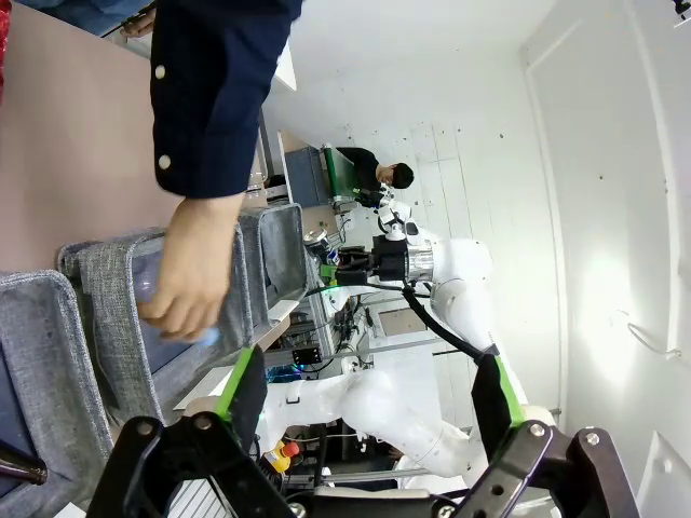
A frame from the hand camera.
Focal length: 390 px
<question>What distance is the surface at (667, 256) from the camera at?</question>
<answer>About 138.3 centimetres.</answer>
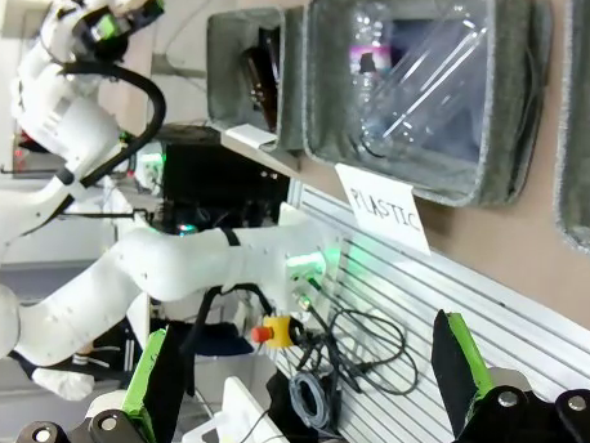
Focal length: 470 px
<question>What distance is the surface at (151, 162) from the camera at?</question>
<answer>About 184.4 centimetres.</answer>
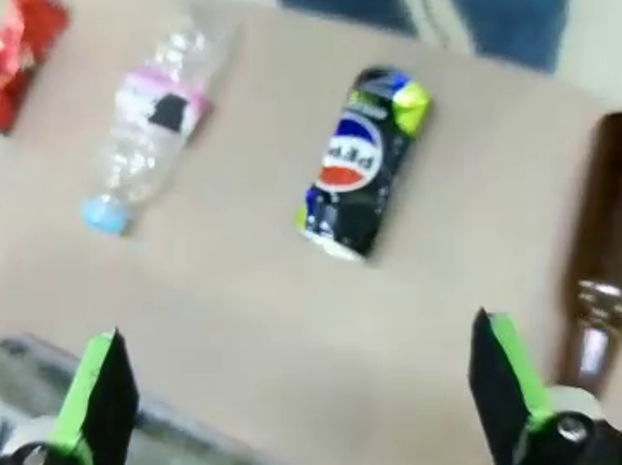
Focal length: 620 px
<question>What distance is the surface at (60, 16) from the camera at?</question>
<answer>About 48.6 centimetres.</answer>
